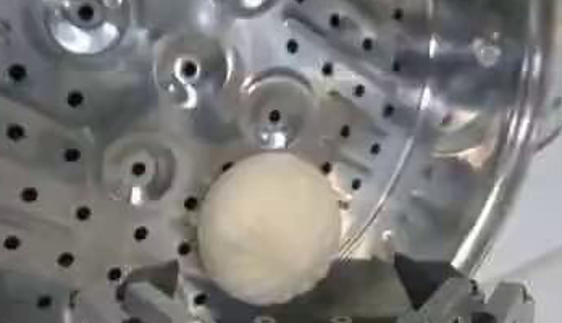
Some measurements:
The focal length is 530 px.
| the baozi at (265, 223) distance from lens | 240 mm |
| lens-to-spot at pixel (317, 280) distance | 258 mm |
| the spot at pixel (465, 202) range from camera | 261 mm |
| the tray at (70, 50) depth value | 213 mm |
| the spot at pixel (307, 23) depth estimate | 260 mm |
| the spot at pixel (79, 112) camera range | 222 mm |
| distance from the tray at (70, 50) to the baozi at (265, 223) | 112 mm |
